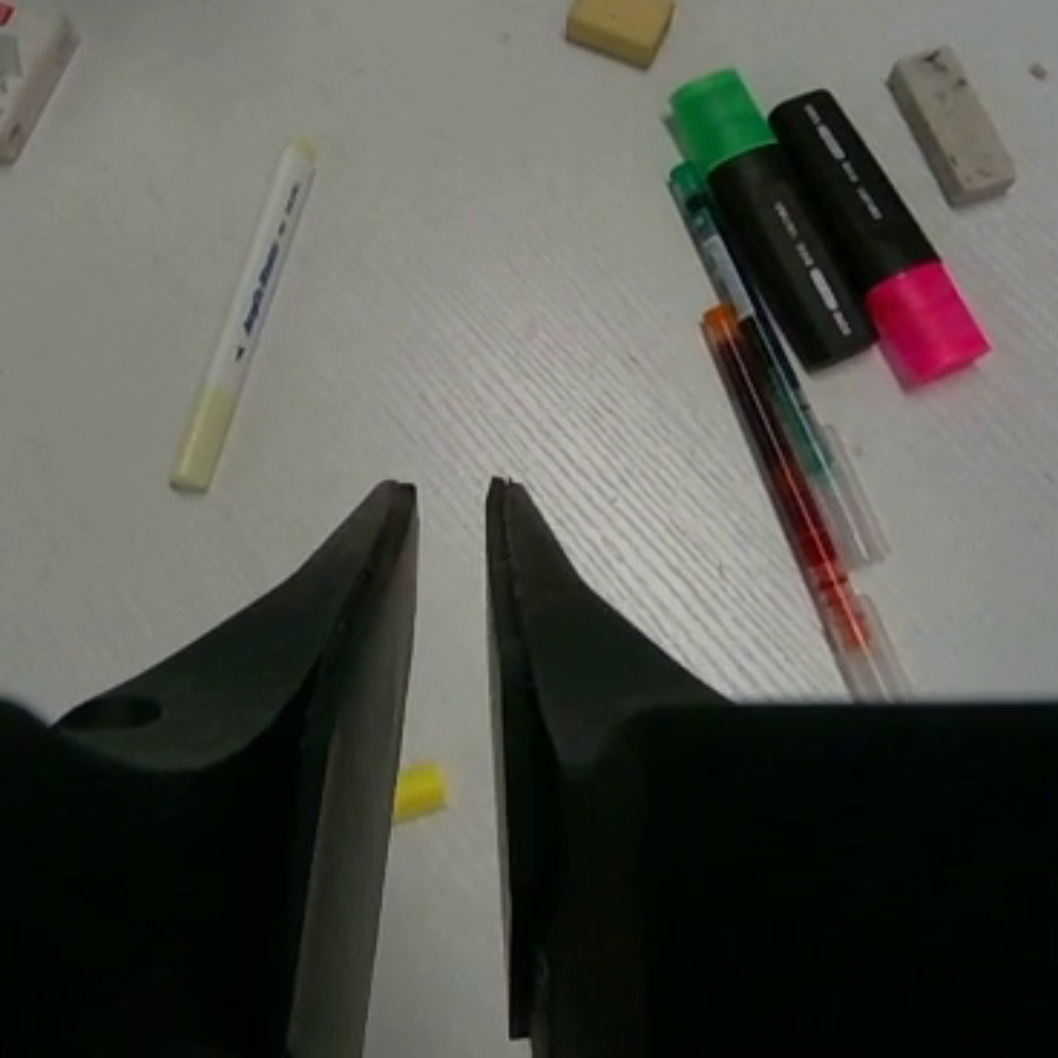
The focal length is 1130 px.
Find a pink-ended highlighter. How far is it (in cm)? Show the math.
Position in the image: (927, 320)
Edges: (795, 99), (950, 372)
Size in pixels = √((950 − 795)² + (372 − 99)²) = 314 px
True size ≈ 10.4 cm
Depth = focal length × true size / size in pixels = 1130 × 10.4 / 314 = 37.4 cm
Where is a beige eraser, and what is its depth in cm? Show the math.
Position in the image: (619, 12)
Edges: (574, 3), (665, 37)
Size in pixels = √((665 − 574)² + (37 − 3)²) = 97 px
True size ≈ 3.4 cm
Depth = focal length × true size / size in pixels = 1130 × 3.4 / 97 = 39.6 cm
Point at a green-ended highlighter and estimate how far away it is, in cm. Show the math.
Position in the image: (723, 116)
Edges: (695, 82), (844, 358)
Size in pixels = √((844 − 695)² + (358 − 82)²) = 314 px
True size ≈ 10.5 cm
Depth = focal length × true size / size in pixels = 1130 × 10.5 / 314 = 37.8 cm
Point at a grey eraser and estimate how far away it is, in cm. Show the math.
Position in the image: (953, 125)
Edges: (913, 55), (990, 200)
Size in pixels = √((990 − 913)² + (200 − 55)²) = 164 px
True size ≈ 5.7 cm
Depth = focal length × true size / size in pixels = 1130 × 5.7 / 164 = 39.3 cm
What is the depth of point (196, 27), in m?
0.405
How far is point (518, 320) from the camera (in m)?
0.364
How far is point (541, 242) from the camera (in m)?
0.373
